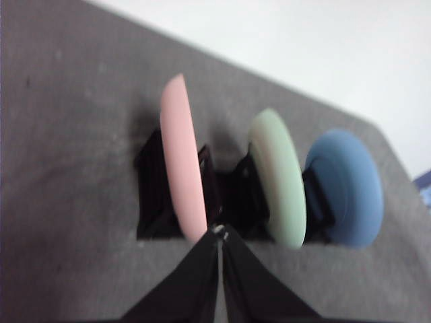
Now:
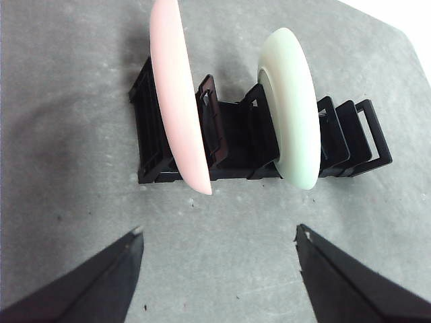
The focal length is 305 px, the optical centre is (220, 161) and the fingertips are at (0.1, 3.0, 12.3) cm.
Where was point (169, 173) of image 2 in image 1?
[167, 229]
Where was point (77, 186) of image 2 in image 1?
[79, 240]
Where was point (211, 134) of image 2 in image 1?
[207, 196]
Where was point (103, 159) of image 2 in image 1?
[105, 217]
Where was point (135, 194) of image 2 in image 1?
[133, 249]
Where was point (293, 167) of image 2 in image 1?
[282, 227]
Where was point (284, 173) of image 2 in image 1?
[274, 232]
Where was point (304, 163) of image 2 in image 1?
[292, 223]
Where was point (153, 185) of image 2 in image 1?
[151, 242]
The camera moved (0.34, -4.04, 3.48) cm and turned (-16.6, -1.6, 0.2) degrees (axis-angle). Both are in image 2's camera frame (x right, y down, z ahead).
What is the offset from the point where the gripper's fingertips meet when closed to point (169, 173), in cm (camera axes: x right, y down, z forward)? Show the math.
Same point in image 1: (167, 229)
Lens distortion: small
With the camera's turn undone = (167, 229) rotated by (16.6, 1.6, -0.2) degrees = (177, 140)
Shift in y = 140 − 173 = -33 px
Pixels from centre = 140 − 161 = -21 px
Depth = (focal length × move down − pixels from centre × move ahead) / shift = (305 × (-4.04) − (-21) × 3.48) / (-33) = (-1232.2 − (-73.08)) / (-33) = -1159.12 / (-33) = 35.1 cm
Right of the camera = (x − centre x) × depth / focal length = (169 − 220) × 35.1 / 305 = -5.9 cm
Down from the camera = (y − centre y) × depth / focal length = (173 − 161) × 35.1 / 305 = 1.4 cm
Offset = (right, down, depth) − fingertips = (-5.9, 1.4, 35.1) − (0.1, 3.0, 12.3) = (-6.0, -1.6, 22.8) cm
Is that point where the fingertips would close? no
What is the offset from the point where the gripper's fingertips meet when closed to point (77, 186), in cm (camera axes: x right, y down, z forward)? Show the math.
Same point in image 1: (79, 240)
Lens distortion: small
With the camera's turn undone = (79, 240) rotated by (16.6, 1.6, -0.2) degrees = (94, 150)
Shift in y = 150 − 186 = -36 px
Pixels from centre = 150 − 161 = -11 px
Depth = (focal length × move down − pixels from centre × move ahead) / shift = (305 × (-4.04) − (-11) × 3.48) / (-36) = (-1232.2 − (-38.28)) / (-36) = -1193.92 / (-36) = 33.2 cm
Right of the camera = (x − centre x) × depth / focal length = (77 − 220) × 33.2 / 305 = -15.6 cm
Down from the camera = (y − centre y) × depth / focal length = (186 − 161) × 33.2 / 305 = 2.7 cm
Offset = (right, down, depth) − fingertips = (-15.6, 2.7, 33.2) − (0.1, 3.0, 12.3) = (-15.7, -0.3, 20.9) cm
Is that point where the fingertips would close? no
